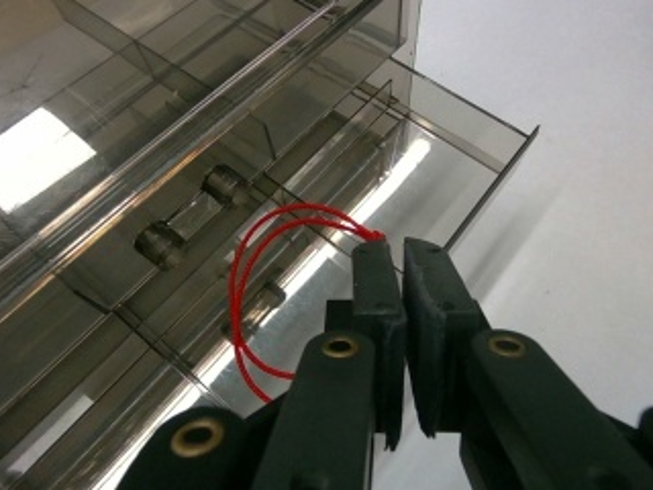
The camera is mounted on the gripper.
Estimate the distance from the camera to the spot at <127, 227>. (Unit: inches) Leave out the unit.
4.7
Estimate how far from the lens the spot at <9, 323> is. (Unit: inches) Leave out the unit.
4.3
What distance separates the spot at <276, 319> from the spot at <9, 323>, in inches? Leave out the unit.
4.3
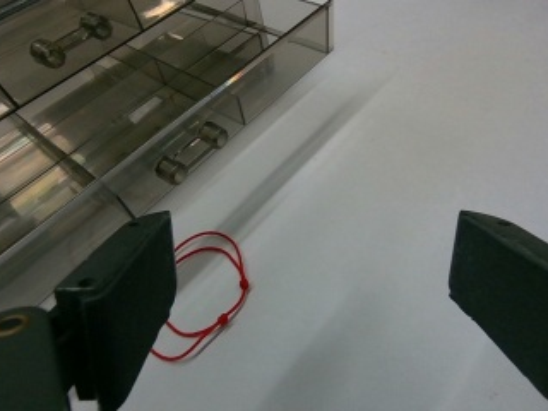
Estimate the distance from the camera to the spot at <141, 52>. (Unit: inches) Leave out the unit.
8.0
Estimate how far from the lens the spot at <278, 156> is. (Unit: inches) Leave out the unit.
8.8
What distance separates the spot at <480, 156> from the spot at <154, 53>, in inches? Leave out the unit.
7.4
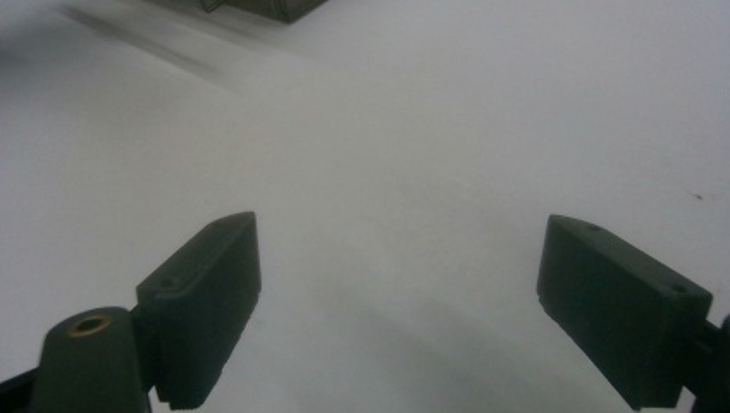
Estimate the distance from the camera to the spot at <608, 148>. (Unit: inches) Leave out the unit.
7.1
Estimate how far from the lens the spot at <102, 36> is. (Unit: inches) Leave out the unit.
11.6
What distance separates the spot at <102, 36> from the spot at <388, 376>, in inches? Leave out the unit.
13.2
